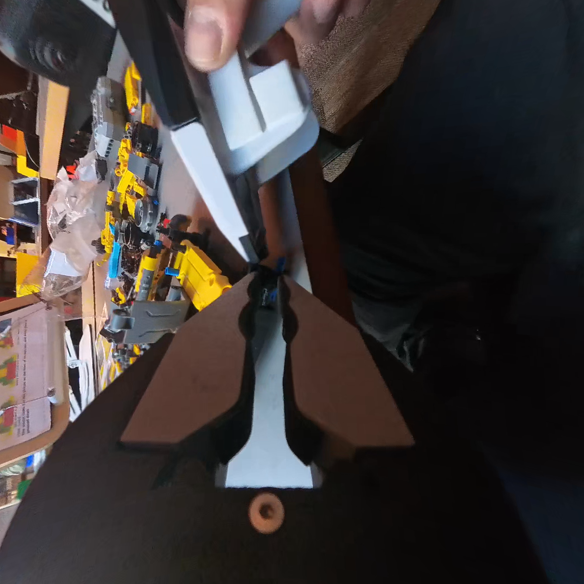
[request] Please identify which of pixel x=481, y=385 and the white table at x=184, y=189 is nearest the camera.
[reply] pixel x=481, y=385
[request] Can you tell how far pixel x=377, y=211 is from the camera? In mm, please. Roughly is fine.
[reply] 295mm
[request] Is the distance from the camera to pixel x=462, y=441 smaller than the distance from the camera to pixel x=136, y=323? Reply YES or NO.
[reply] YES
[request] Pixel x=136, y=323 is how far from the white table at x=184, y=189? In mm, please. Roughly is fine.
[reply] 173mm
[request] Pixel x=14, y=302: more than 290mm from the lens or not? Reply YES or NO.
[reply] YES
[request] Estimate the camera's range to pixel x=290, y=418. In mm, please. Roughly is fine.
[reply] 71mm
